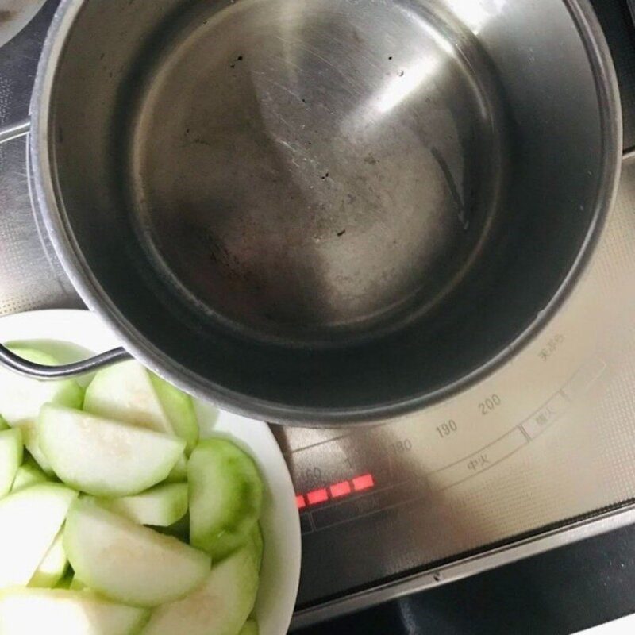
Give me the longest visible dimension of the sliced winter melon at (104, 452). (Unit: m) No need to be exact. Number only. -> 0.06
Camera-to-sliced winter melon at (104, 452) range (m)? No need to be exact. Number only. -> 0.47
